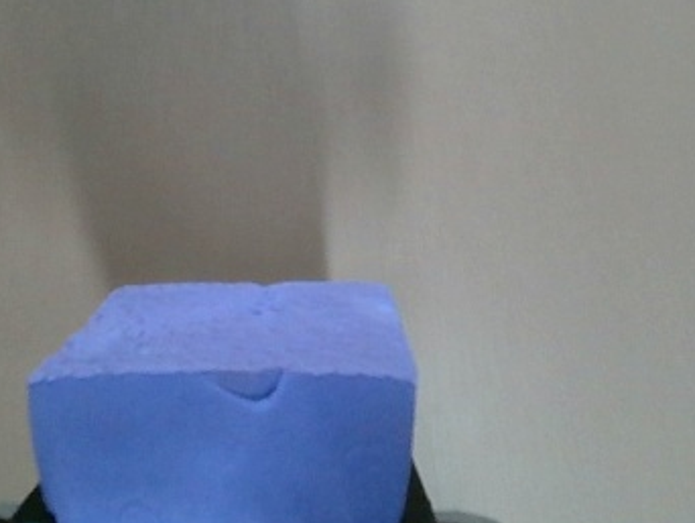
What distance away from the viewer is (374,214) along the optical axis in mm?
225

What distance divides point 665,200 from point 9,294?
19.1cm

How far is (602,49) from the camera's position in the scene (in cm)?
21.8

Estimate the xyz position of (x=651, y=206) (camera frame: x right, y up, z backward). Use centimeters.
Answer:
(8.6, 1.6, -23.0)

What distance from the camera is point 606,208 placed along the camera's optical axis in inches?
9.02

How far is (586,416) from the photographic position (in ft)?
0.800

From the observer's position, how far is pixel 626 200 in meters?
0.229

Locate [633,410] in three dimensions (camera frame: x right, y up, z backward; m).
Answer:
(0.084, -0.044, -0.245)

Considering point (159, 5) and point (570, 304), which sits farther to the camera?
point (570, 304)

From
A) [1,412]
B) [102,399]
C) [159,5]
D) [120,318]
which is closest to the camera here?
[102,399]

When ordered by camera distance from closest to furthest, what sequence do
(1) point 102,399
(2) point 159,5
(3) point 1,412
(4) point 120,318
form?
(1) point 102,399
(4) point 120,318
(2) point 159,5
(3) point 1,412

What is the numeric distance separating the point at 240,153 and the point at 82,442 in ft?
0.387

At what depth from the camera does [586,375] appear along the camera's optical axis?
9.49 inches

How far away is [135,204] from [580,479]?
6.15 inches

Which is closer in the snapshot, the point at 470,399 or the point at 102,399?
the point at 102,399

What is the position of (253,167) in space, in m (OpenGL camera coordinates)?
(-0.027, 0.027, -0.220)

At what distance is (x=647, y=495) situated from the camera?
0.251 metres

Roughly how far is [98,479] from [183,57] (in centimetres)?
12.9

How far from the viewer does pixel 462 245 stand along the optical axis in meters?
0.229

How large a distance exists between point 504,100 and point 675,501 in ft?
0.439

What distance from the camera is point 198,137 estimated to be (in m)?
0.217

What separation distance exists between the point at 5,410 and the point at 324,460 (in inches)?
5.99

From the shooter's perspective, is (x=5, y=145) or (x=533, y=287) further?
(x=533, y=287)
